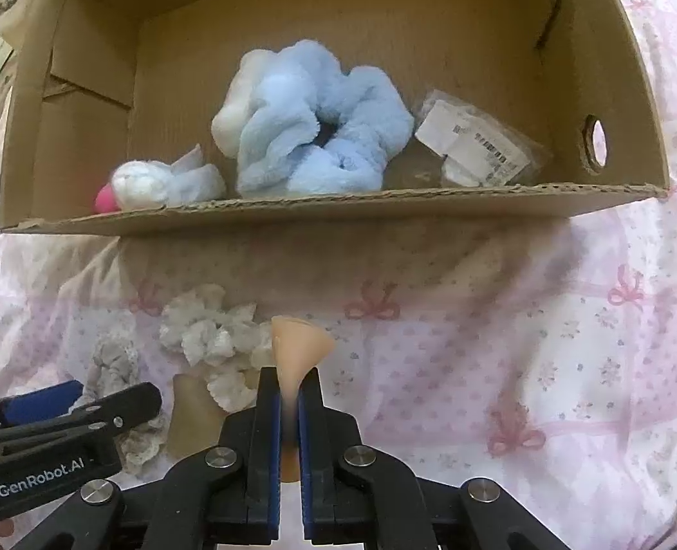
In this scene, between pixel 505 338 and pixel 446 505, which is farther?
pixel 505 338

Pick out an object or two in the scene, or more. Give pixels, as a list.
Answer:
- blue fluffy scrunchie (318, 123)

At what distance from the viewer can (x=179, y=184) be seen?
195 mm

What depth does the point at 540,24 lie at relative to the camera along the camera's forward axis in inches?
6.21

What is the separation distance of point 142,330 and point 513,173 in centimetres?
21.2

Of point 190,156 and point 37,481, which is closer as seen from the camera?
point 37,481

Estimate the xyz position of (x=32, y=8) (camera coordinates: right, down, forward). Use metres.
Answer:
(-0.178, -0.166, 0.143)

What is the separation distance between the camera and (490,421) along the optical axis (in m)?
0.148

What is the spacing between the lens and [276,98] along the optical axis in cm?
15.4

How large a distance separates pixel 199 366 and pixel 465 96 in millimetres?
192

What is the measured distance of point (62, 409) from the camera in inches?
7.20

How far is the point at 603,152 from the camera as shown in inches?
5.38

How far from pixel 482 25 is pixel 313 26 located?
0.102 m

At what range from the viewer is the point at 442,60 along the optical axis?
19.1cm

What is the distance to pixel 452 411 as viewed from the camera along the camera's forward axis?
155 millimetres

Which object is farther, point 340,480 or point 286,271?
point 286,271

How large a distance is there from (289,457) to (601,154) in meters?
0.167

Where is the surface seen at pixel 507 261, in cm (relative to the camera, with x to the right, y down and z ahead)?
(7.9, -0.6, 17.2)
